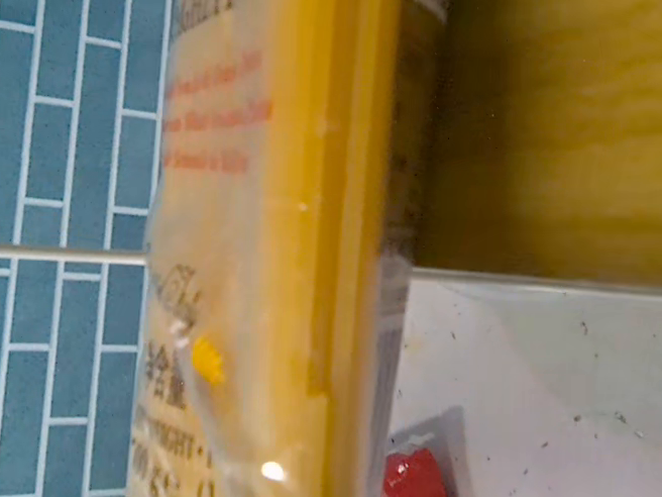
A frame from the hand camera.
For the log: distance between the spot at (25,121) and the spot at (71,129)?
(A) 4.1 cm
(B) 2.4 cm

A

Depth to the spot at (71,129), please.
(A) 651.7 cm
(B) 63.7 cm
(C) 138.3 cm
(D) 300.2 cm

B

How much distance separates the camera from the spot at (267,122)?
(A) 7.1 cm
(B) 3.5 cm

A

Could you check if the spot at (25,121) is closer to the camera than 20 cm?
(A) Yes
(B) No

B

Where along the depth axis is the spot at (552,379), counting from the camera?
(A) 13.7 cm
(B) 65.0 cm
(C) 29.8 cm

C

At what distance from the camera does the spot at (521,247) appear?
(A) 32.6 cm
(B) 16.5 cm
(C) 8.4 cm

C

